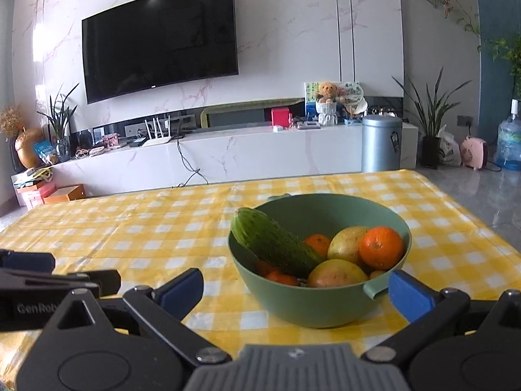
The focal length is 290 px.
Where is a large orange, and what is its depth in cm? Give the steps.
Location: (381, 246)
Edges: (369, 265), (394, 230)
Size in the image = √((394 - 369)² + (265 - 230)²) = 43 px
Physical size ≈ 4.5 cm
Distance from the camera = focal length · physical size / size in the image = 290 · 4.5 / 43 = 30.3 cm
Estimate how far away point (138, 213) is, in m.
0.558
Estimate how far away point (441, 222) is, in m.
0.461
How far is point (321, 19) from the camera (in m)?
1.725
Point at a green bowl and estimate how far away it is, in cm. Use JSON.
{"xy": [306, 215], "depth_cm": 39.8}
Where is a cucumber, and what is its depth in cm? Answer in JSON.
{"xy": [255, 231], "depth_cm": 24.7}
